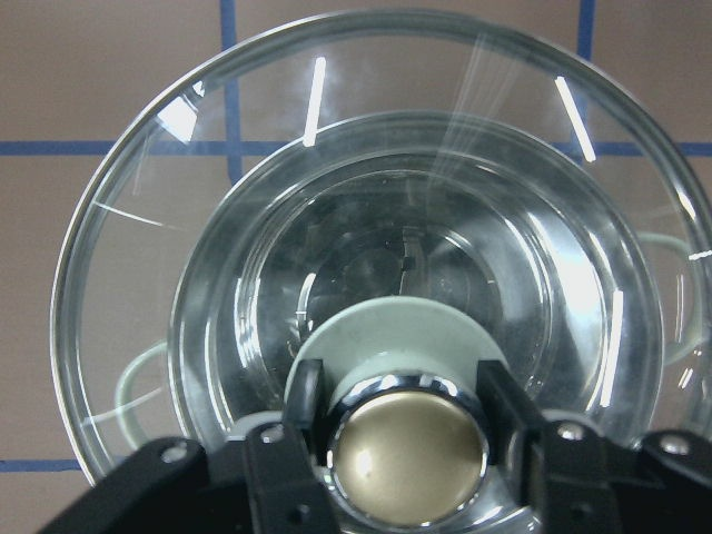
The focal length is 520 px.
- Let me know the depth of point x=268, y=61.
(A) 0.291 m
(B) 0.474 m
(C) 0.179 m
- (C) 0.179 m
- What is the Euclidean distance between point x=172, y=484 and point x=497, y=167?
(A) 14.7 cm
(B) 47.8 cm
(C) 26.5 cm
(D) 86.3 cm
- (A) 14.7 cm
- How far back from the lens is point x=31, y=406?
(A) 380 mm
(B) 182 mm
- (A) 380 mm
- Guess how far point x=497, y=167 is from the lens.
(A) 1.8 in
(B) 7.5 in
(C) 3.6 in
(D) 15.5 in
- (B) 7.5 in
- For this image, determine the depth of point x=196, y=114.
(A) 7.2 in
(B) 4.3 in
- (A) 7.2 in
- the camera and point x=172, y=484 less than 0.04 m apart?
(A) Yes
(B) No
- (B) No
